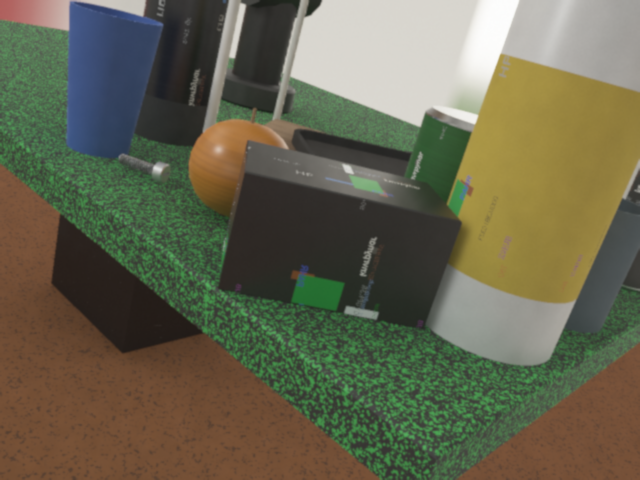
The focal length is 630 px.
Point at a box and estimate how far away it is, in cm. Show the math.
Pixel: (336, 237)
Opposite edges: (231, 214), (446, 263)
Span in pixels = sqrt((446 - 231)**2 + (263 - 214)**2) = 221 px
Real span ~ 12.0 cm
Distance from the camera = focal length * real span / span in pixels = 630 * 12.0 / 221 = 34.2 cm
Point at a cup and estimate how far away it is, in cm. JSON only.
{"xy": [107, 76], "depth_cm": 47.1}
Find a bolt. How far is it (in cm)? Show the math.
Pixel: (155, 171)
Opposite edges: (120, 156), (169, 175)
Span in pixels = sqrt((169 - 120)**2 + (175 - 156)**2) = 53 px
Real span ~ 4.1 cm
Distance from the camera = focal length * real span / span in pixels = 630 * 4.1 / 53 = 48.7 cm
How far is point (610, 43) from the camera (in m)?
0.291
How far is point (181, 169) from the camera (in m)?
0.526
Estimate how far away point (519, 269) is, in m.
0.330
